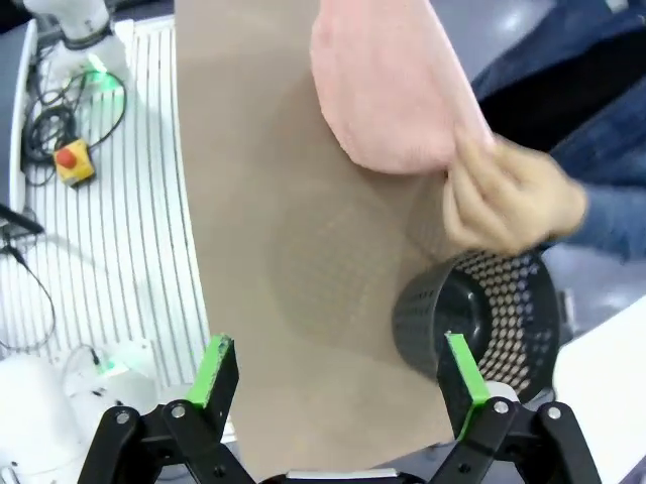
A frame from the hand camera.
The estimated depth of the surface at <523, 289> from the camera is 549 mm.
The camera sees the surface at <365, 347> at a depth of 610 mm.
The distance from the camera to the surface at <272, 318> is 585 mm.
